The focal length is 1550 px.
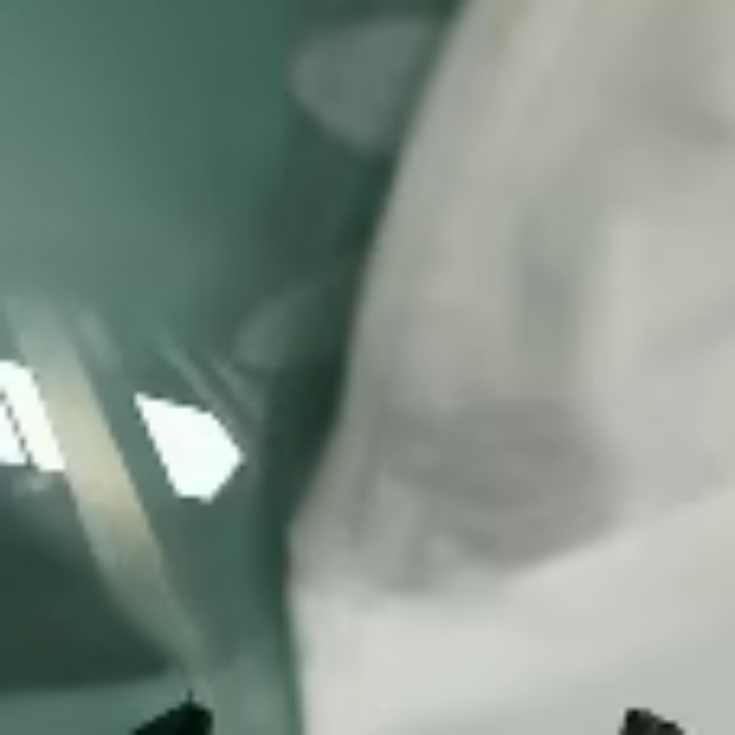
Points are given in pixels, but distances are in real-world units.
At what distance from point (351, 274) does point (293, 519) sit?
3.2 centimetres

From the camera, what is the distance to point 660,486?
20.3cm

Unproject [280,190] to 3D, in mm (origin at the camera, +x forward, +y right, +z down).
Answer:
(137, -8, -15)

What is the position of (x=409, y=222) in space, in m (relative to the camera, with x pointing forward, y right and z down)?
(0.149, 0.004, -0.014)

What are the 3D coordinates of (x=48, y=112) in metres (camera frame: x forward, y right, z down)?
(0.120, -0.024, -0.019)

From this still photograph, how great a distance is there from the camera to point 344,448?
0.164 m

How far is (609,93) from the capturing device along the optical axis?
0.154m

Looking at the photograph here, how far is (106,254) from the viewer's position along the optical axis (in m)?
0.131

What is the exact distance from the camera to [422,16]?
5.30 inches

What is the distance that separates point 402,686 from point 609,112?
8.3 cm

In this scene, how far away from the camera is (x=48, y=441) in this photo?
14.1 centimetres

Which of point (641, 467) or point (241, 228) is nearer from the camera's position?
point (241, 228)

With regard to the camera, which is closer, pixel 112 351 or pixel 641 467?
pixel 112 351

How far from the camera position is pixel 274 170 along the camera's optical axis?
136mm

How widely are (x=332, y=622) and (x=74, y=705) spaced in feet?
0.107

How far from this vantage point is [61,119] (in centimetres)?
12.1

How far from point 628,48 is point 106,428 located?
6.1cm

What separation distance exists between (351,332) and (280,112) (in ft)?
0.094

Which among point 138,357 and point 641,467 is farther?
point 641,467

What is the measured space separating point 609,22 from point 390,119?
2.4 centimetres

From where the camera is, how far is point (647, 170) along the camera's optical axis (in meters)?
0.165
